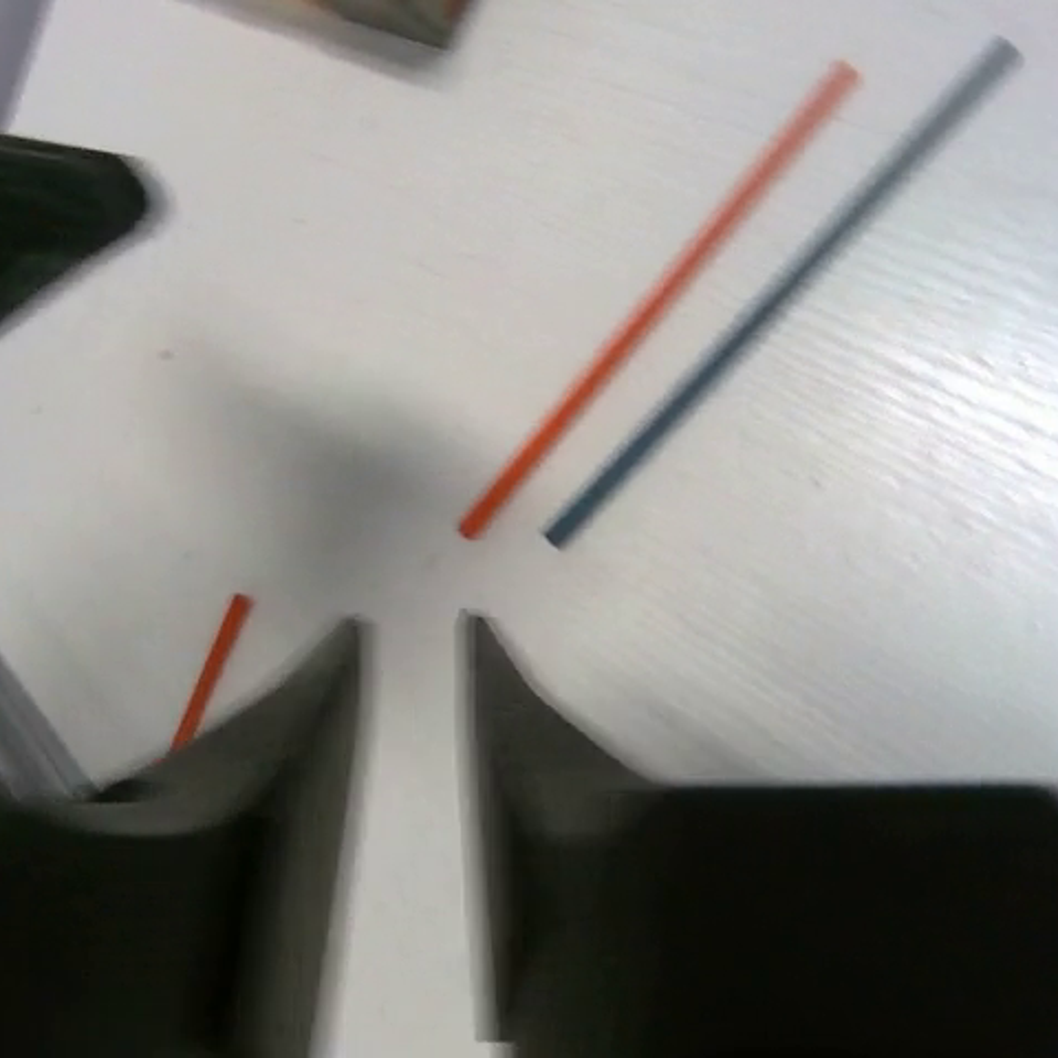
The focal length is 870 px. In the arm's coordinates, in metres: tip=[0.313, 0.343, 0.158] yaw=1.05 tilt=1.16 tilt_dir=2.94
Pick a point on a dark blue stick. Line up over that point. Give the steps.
Dark blue stick: pixel (964, 98)
Where the gripper would land: (700, 660)
Offset right in the picture ≈ 0.083 m
Offset up in the picture ≈ 0.151 m
Picture right, in the arm's axes = (cos(yaw), sin(yaw)) = (cos(1.05), sin(1.05)) = (0.498, 0.867)
Picture up, in the arm's axes = (-sin(yaw), cos(yaw)) = (-0.867, 0.498)
Move = offset right * picture right + offset up * picture up = 0.083 * (0.498, 0.867) + 0.151 * (-0.867, 0.498) = (-0.090, 0.147) m
New position = tip + move = (0.313, 0.343) + (-0.090, 0.147) = (0.223, 0.490) m
Distance to move = sqrt((-0.090)^2 + 0.147^2) = 0.172 m
Already lined up (within 0.02 m)? 0.172 >= 0.02, so no
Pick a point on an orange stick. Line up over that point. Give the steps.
Orange stick: pixel (787, 144)
Where the gripper would land: (700, 660)
Offset right in the picture ≈ 0.037 m
Offset up in the picture ≈ 0.155 m
Picture right, in the arm's axes = (cos(yaw), sin(yaw)) = (cos(1.05), sin(1.05)) = (0.498, 0.867)
Picture up, in the arm's axes = (-sin(yaw), cos(yaw)) = (-0.867, 0.498)
Move = offset right * picture right + offset up * picture up = 0.037 * (0.498, 0.867) + 0.155 * (-0.867, 0.498) = (-0.116, 0.109) m
New position = tip + move = (0.313, 0.343) + (-0.116, 0.109) = (0.197, 0.452) m
Distance to move = sqrt((-0.116)^2 + 0.109^2) = 0.159 m
Already lined up (within 0.02 m)? 0.159 >= 0.02, so no
